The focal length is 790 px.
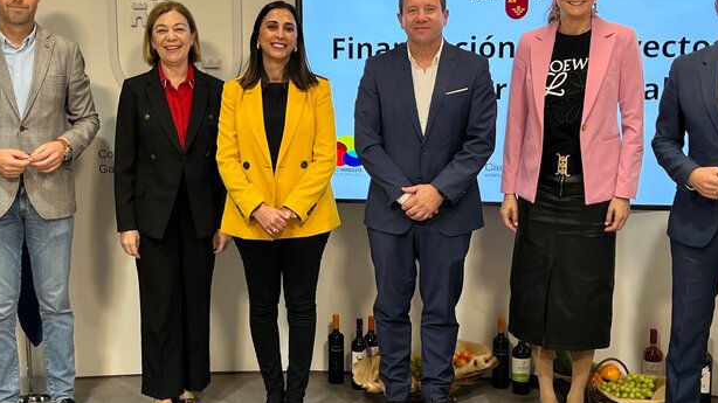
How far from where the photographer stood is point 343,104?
3.60m

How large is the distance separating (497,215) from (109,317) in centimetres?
197

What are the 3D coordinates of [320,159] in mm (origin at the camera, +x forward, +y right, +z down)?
(3006, -147, -162)

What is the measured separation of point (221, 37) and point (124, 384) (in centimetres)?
174

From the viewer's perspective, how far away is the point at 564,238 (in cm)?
300

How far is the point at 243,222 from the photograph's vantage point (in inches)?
118

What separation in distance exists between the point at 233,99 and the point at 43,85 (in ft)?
2.51

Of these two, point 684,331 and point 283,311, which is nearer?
point 684,331

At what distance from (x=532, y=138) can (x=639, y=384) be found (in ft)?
4.09

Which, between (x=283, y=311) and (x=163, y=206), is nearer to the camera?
(x=163, y=206)

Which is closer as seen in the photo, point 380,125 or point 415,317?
point 380,125

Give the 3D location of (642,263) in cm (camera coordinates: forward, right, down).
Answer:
(378, 133, 29)

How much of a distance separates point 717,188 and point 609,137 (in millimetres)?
410

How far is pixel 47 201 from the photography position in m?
3.07

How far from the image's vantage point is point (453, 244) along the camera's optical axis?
10.1 ft

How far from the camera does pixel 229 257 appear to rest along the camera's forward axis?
12.8 feet

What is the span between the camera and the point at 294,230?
3.00m

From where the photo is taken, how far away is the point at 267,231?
2.96 meters

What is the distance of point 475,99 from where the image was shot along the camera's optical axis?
299cm

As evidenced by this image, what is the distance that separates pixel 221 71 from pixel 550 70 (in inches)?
62.6

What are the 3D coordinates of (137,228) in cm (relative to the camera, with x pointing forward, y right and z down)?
(310, -88, 11)
